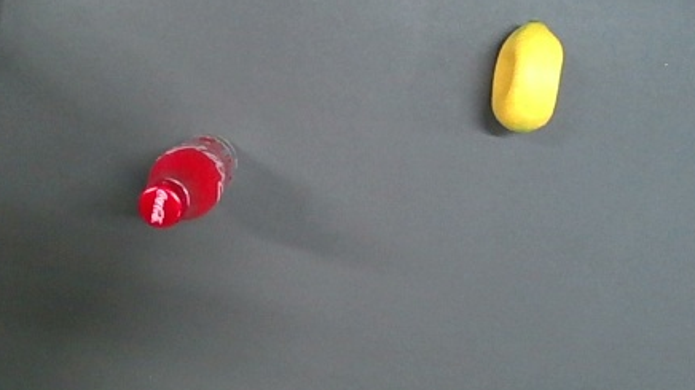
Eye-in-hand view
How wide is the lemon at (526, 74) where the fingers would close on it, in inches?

2.0 inches

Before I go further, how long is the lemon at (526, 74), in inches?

3.4 inches

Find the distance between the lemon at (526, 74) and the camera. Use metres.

0.468 metres

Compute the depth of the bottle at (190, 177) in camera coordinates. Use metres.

0.397 metres

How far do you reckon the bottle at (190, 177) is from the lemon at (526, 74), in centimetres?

27.1 centimetres

